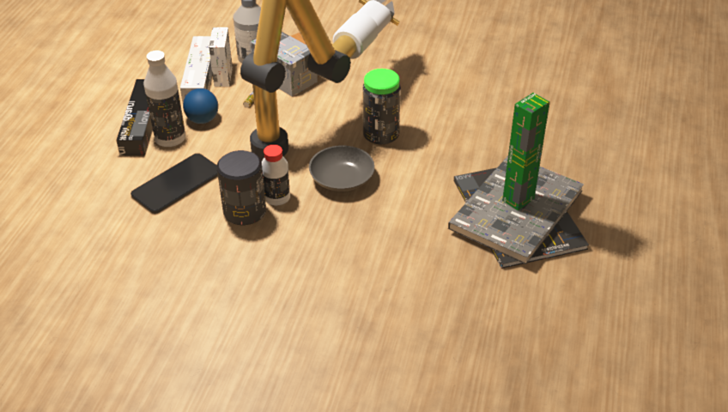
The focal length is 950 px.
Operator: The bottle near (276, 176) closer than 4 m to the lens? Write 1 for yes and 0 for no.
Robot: 1
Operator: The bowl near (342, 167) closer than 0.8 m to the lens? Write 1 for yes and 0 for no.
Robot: 0
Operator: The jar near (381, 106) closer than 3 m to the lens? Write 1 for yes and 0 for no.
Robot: 1
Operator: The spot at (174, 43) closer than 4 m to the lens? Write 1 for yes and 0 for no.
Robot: 1
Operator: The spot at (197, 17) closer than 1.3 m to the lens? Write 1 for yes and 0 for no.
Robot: 0
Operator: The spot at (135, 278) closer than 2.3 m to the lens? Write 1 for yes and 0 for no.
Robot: 1
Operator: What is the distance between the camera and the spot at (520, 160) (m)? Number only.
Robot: 1.53
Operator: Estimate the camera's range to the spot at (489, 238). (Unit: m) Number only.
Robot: 1.55
